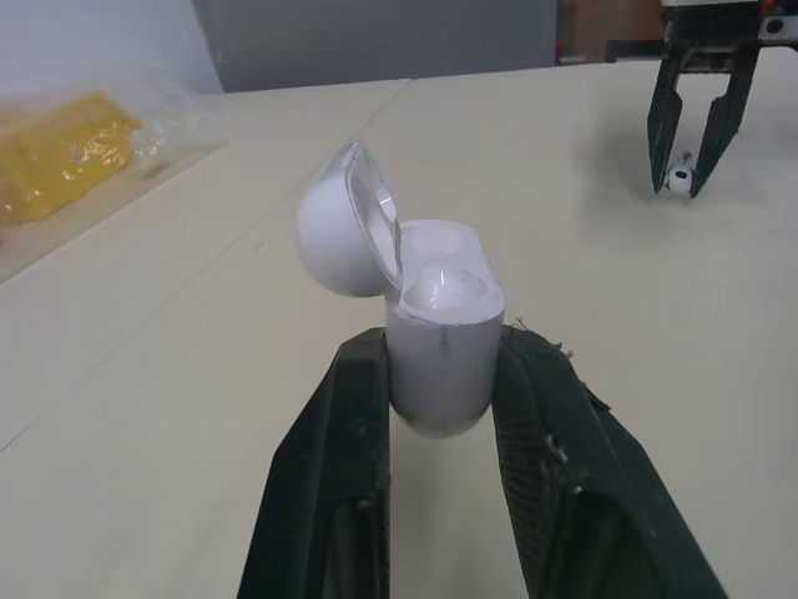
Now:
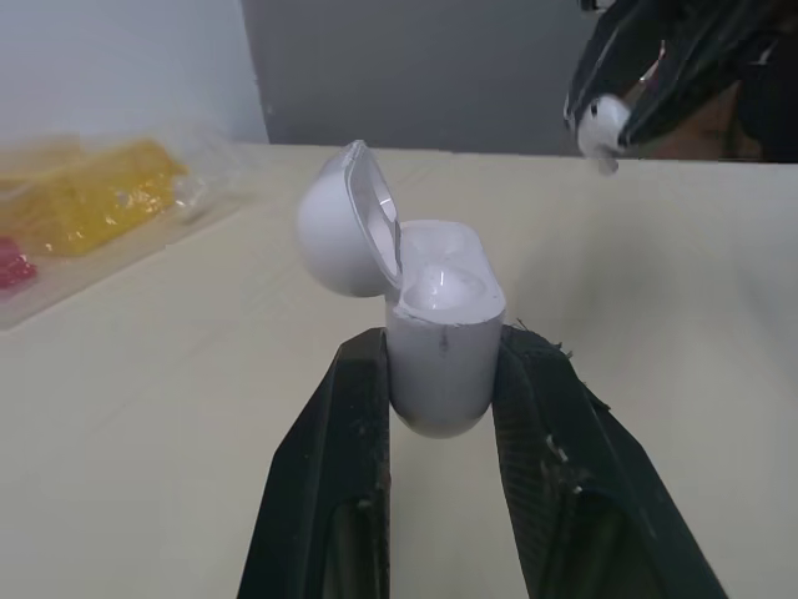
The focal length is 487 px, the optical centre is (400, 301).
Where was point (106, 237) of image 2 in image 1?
[70, 196]
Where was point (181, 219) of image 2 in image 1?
[143, 170]
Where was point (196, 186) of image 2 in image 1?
[154, 135]
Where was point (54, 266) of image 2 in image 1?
[17, 228]
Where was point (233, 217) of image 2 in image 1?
[198, 162]
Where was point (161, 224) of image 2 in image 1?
[123, 177]
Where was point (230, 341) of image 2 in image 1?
[209, 278]
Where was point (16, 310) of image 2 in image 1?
out of view
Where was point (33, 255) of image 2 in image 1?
out of view
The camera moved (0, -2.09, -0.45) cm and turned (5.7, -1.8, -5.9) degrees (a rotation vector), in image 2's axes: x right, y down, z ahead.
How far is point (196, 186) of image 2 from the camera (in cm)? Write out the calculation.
Match in image 1: (154, 135)
Lens distortion: small
With the camera's turn undone = (154, 135) rotated by (-5.7, 1.8, 5.9) degrees = (195, 167)
Shift in y = 167 − 186 = -19 px
Pixels from centre = 167 − 301 = -134 px
Depth = (focal length × move down − pixels from centre × move ahead) / shift = (487 × (-2.09) − (-134) × (-0.45)) / (-19) = (-1017.83 − 60.3) / (-19) = -1078.13 / (-19) = 56.7 cm
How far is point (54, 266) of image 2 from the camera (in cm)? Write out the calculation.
Match in image 1: (17, 228)
Lens distortion: too large to triangulate
Depth by eye ≈ 42.5 cm
